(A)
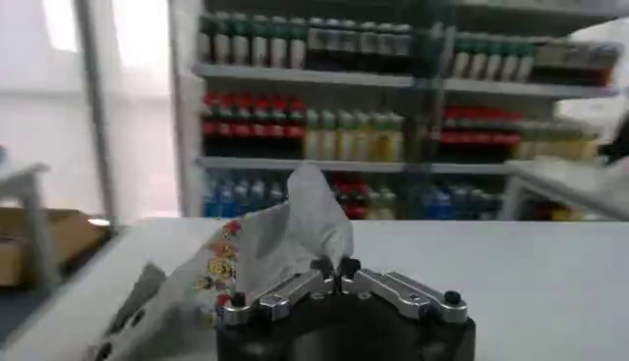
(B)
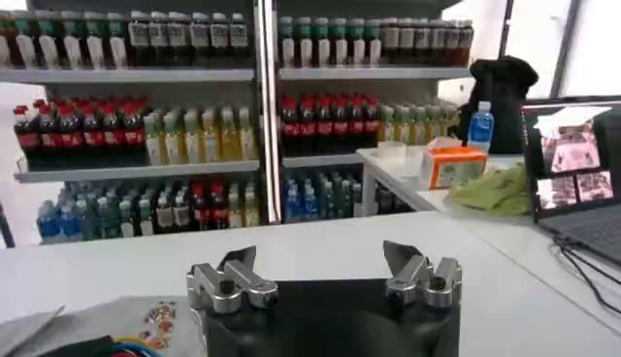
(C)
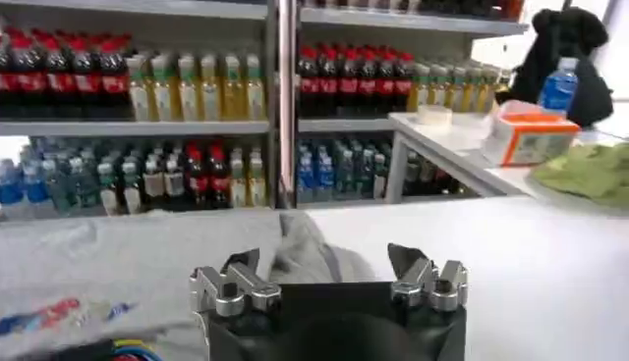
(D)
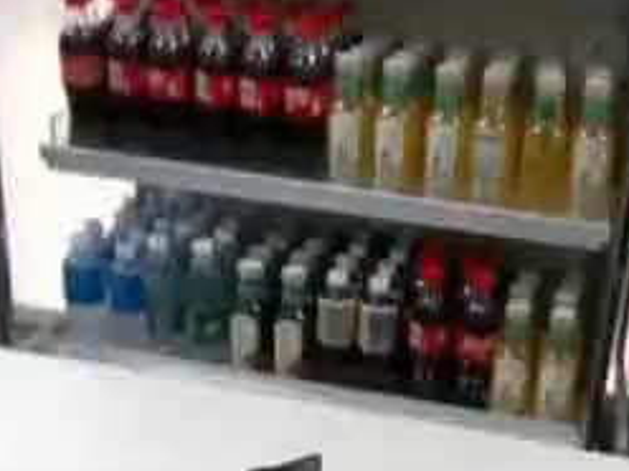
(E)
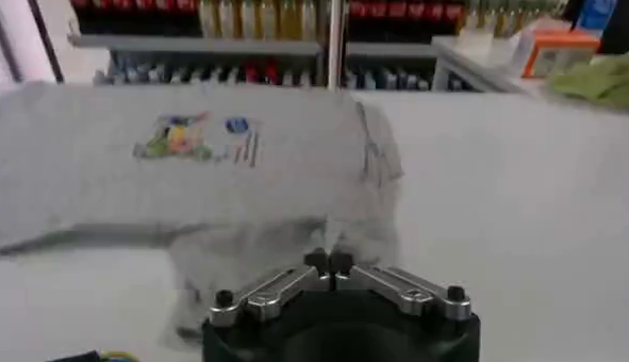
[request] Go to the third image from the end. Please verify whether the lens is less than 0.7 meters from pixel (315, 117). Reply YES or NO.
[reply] NO
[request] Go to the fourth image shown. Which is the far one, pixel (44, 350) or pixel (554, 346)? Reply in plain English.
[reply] Pixel (44, 350) is the more distant one.
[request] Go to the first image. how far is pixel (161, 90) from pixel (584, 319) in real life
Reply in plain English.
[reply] It's about 1.96 meters.
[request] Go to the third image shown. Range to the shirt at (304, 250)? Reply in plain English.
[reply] Looks like 0.36 meters.
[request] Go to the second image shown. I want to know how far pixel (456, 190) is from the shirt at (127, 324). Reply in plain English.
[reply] I get 0.67 meters.
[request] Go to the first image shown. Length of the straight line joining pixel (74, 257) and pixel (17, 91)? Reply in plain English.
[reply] Looks like 0.94 meters.
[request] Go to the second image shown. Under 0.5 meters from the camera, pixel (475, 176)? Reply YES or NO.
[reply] NO
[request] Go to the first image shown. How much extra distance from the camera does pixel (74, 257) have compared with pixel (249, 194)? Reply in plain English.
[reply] About 0.33 meters further away.
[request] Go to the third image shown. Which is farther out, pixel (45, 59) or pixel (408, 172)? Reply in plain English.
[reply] Pixel (408, 172) lies farther out.
